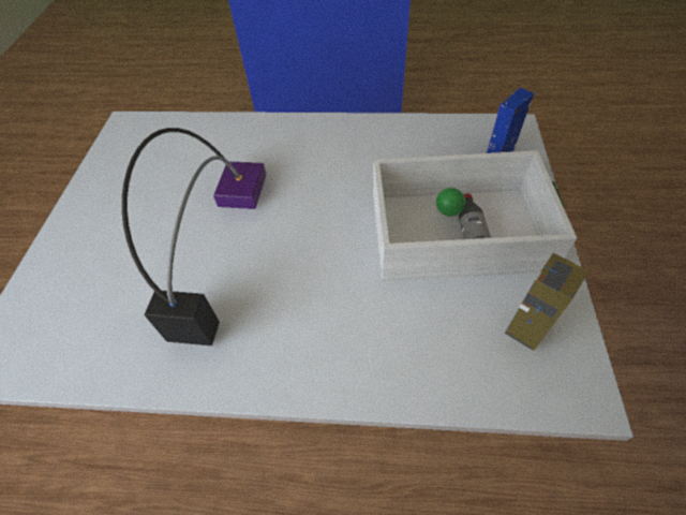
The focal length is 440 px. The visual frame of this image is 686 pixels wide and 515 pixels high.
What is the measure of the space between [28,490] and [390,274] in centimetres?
157.7

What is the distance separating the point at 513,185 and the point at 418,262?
37.4 cm

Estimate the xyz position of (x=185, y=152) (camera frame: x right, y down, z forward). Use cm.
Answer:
(-44.7, -29.7, 124.4)

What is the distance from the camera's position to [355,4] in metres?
2.094

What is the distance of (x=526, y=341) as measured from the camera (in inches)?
33.32

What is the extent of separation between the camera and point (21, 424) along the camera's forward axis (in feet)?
5.546

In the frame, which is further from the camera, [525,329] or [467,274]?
[467,274]

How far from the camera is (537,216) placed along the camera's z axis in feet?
3.302

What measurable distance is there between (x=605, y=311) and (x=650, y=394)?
1.180 ft

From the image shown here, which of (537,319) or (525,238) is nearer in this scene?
(537,319)

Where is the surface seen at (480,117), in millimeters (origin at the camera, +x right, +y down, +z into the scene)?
(405, -411, 1284)

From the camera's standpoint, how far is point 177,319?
0.800 m

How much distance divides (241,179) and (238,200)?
60 mm

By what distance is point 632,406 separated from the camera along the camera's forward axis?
1637 millimetres

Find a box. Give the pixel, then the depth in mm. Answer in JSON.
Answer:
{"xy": [509, 121], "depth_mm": 1035}

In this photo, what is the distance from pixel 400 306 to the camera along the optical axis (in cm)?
92.4

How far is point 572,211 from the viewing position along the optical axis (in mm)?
2207

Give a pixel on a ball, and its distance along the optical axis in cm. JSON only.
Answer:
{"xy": [450, 202], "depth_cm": 97.4}

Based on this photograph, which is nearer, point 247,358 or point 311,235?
point 247,358
